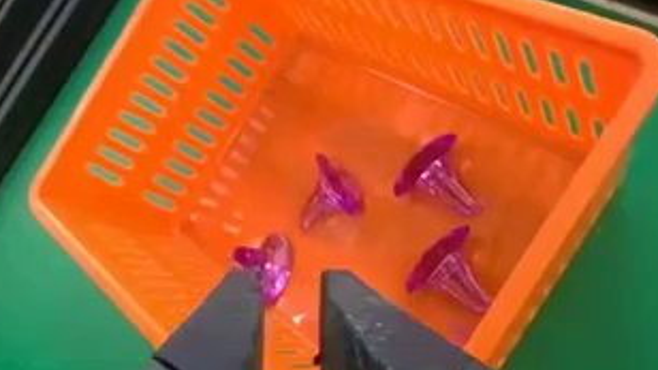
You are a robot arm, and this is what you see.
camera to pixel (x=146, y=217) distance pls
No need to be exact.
25 cm
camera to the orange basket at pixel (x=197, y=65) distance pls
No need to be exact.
24 cm
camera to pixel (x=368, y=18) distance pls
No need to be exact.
20 cm
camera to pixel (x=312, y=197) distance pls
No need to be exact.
23 cm
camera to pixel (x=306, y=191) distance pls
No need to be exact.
23 cm
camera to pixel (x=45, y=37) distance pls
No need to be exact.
32 cm
